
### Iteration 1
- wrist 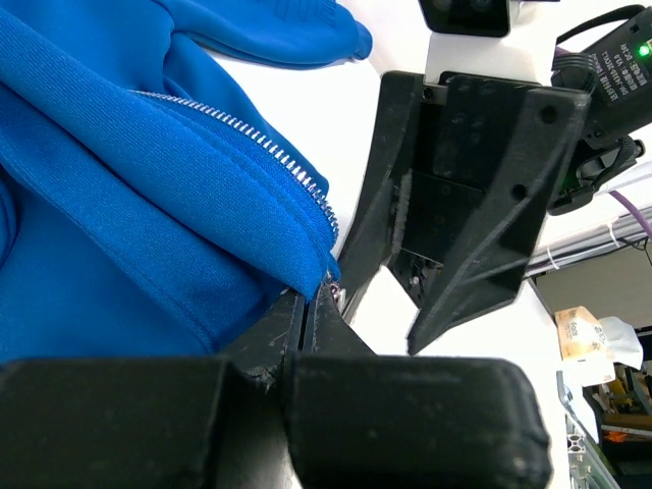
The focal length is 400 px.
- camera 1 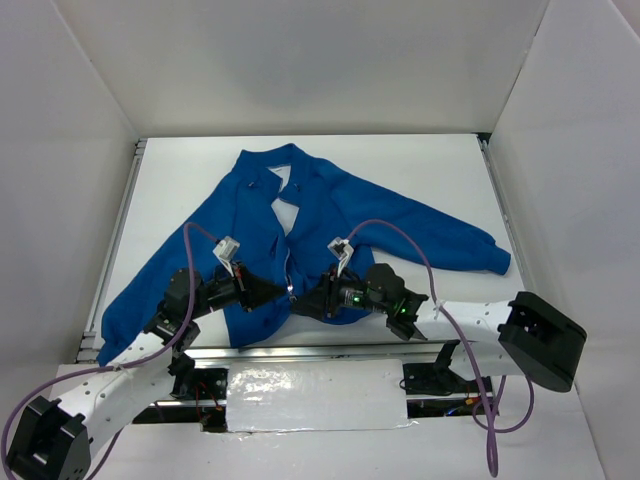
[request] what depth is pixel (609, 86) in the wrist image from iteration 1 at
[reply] roughly 212 millimeters
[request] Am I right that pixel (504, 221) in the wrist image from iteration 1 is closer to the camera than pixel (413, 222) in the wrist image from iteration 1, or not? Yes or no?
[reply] yes

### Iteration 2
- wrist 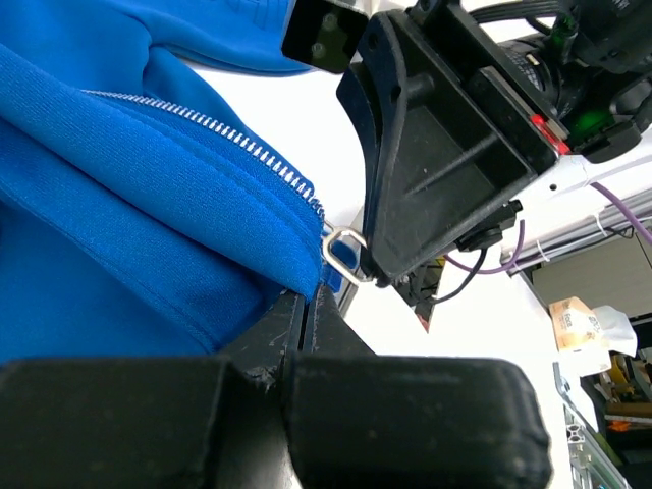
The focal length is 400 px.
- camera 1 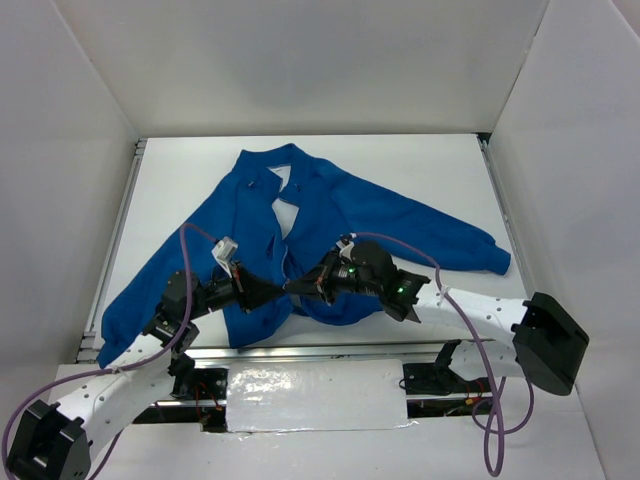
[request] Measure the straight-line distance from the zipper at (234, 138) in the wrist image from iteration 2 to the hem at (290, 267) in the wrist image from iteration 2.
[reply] roughly 54 millimeters
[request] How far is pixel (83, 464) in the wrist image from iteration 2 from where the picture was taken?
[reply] roughly 29 millimeters
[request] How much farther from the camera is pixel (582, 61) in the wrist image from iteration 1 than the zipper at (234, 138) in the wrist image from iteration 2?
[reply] 73 millimeters
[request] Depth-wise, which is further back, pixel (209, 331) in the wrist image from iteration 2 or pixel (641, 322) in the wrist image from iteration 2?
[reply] pixel (641, 322) in the wrist image from iteration 2
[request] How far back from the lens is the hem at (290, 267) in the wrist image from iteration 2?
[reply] roughly 126 millimeters
